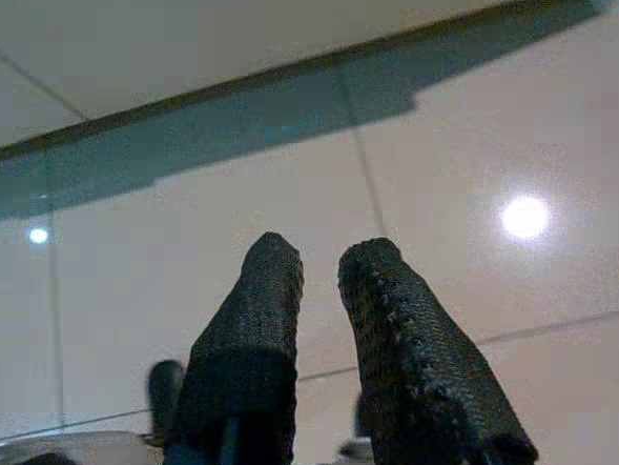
Input: How far into the scene is pixel (379,125), counting from the camera? (in inches)
Output: 28.3
Input: How far into the scene is pixel (355,119), counting from the camera? (in inches)
Output: 28.6
Input: How far into the scene is pixel (179,215), counting from the camera? (in inches)
Output: 28.6
Input: How far into the scene is pixel (334,150), counting from the camera? (in inches)
Output: 28.3
Input: How far into the scene is pixel (80,268), counting from the camera? (in inches)
Output: 28.7
Input: How far into the scene is pixel (55,310), counting from the camera? (in inches)
Output: 28.3
